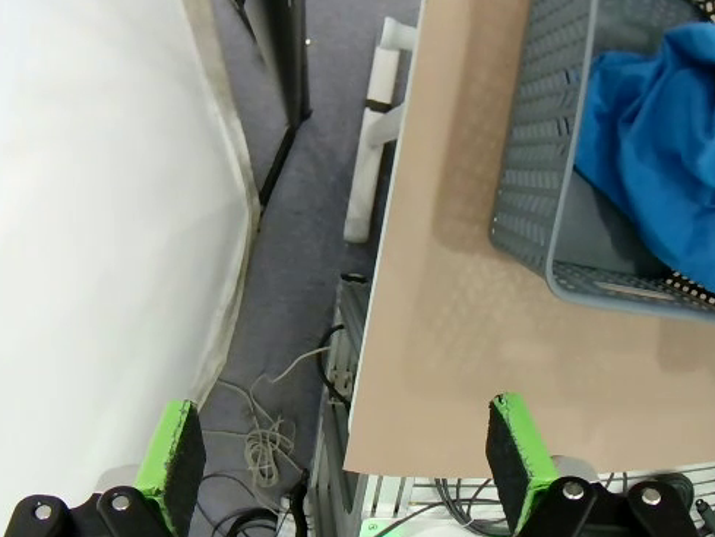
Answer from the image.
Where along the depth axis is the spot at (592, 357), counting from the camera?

46.9 cm

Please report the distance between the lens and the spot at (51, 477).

40.1 cm

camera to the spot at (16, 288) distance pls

34.2 cm

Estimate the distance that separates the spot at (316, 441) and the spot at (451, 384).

99.8 cm

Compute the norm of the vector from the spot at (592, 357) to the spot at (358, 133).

92.8 cm

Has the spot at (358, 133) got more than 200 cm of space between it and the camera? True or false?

False

